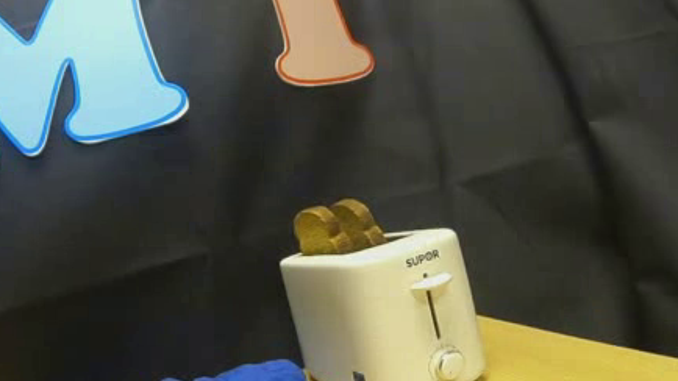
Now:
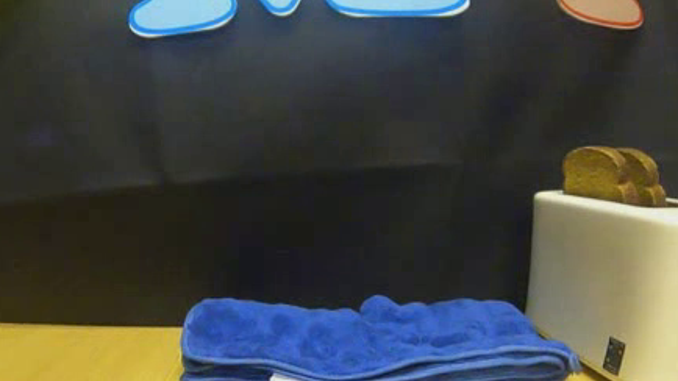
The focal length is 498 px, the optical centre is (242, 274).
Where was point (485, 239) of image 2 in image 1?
[250, 310]
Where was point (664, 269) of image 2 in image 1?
[370, 304]
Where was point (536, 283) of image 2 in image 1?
[302, 337]
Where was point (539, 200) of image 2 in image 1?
[283, 266]
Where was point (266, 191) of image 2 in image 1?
[51, 308]
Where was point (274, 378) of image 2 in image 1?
out of view
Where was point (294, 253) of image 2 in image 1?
[88, 356]
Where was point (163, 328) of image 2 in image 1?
out of view
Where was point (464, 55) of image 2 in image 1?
[197, 151]
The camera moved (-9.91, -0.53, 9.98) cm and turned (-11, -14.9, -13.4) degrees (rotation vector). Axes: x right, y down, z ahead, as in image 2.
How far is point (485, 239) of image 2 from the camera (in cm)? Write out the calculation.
In image 1: (250, 310)
Lens distortion: too large to triangulate
Depth by eye ≈ 52.9 cm
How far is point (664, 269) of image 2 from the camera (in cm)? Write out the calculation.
In image 1: (370, 304)
Lens distortion: too large to triangulate
Depth by eye ≈ 26.7 cm
